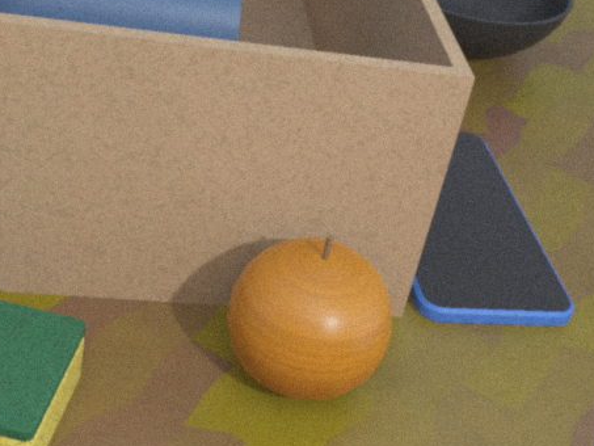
- the phone at pixel 484,252 depth (from camera): 540 mm.
- the spot at 20,12 camera range: 513 mm.
- the phone at pixel 484,252 distance from the spot at 231,9: 164 mm.
- the spot at 231,9 farther than the spot at 97,423 by: 110 mm.
- viewer distance to the spot at 249,15: 716 mm.
- the spot at 182,104 depth (from camera): 426 mm.
